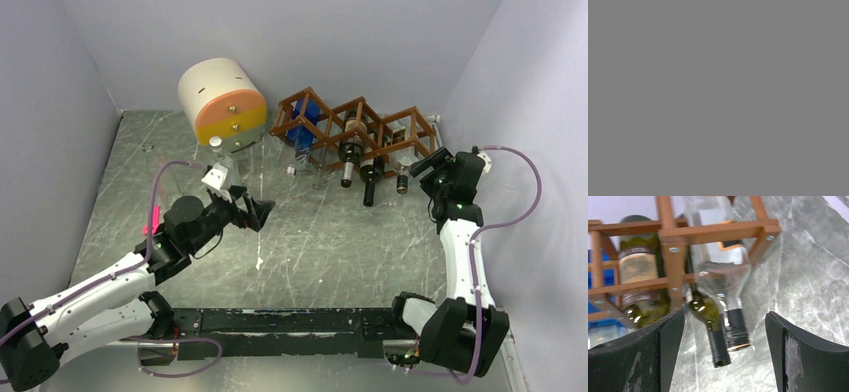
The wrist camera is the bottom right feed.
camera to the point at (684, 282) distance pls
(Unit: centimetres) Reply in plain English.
From the lens, the point at (684, 282) is about 26.4 centimetres away.
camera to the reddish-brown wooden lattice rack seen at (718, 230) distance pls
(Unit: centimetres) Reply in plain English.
From the lens, the reddish-brown wooden lattice rack seen at (718, 230) is about 17.8 centimetres away.
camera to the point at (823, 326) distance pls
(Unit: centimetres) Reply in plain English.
From the lens, the point at (823, 326) is about 28.1 centimetres away.
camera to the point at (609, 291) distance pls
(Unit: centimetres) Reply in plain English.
From the lens, the point at (609, 291) is about 24.9 centimetres away.
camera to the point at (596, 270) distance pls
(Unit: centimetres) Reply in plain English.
From the lens, the point at (596, 270) is about 26.3 centimetres away.
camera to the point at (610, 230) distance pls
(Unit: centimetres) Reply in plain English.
From the lens, the point at (610, 230) is about 28.5 centimetres away.
